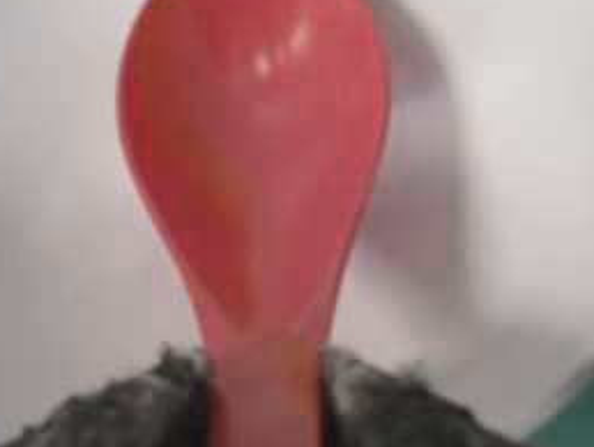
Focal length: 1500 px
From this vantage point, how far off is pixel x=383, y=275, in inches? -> I'd say 8.1 inches.
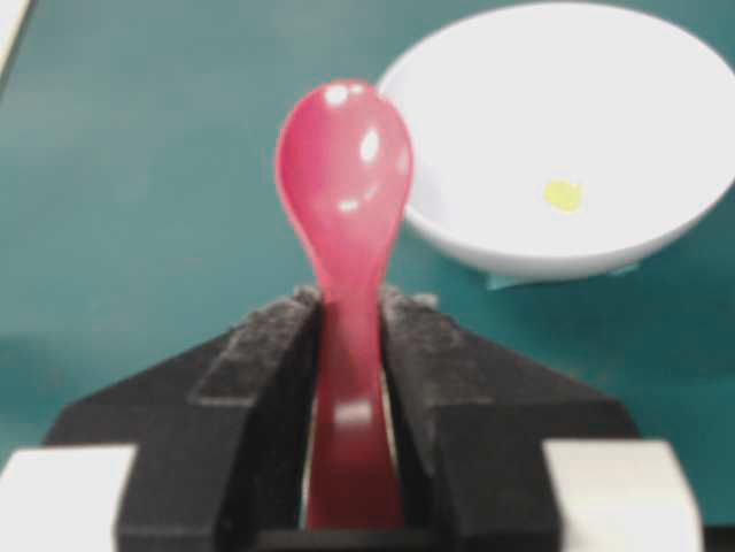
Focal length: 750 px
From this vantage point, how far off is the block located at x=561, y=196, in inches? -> I'd say 13.4 inches.
